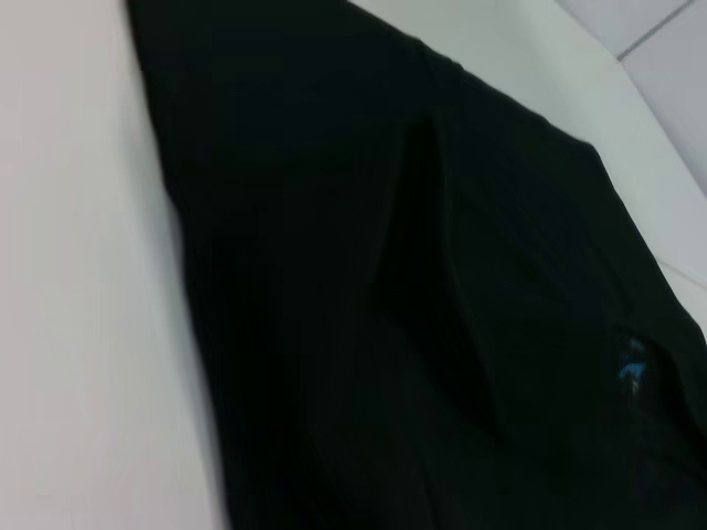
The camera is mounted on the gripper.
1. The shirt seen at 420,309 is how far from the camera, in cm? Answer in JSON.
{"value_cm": 30.2}
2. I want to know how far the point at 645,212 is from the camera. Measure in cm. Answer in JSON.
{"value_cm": 70.3}
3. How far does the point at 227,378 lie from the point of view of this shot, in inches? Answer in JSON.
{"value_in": 8.4}
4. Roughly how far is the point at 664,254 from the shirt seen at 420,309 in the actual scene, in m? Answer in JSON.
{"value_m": 0.454}
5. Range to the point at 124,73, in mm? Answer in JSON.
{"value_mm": 265}
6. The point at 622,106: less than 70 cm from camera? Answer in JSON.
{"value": false}
